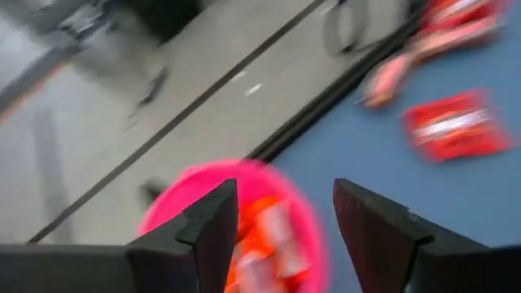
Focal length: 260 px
Should the gripper move right or left so that it ends up farther from the pink basket at 261,181?
right
Considering only straight-line distance, is the red wrapper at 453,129 more than 400mm from the gripper's fingertips? Write 1 for yes and 0 for no.
0
With respect to the picture, does the red wrapper head down or up to reach the pink basket at 261,181?
down
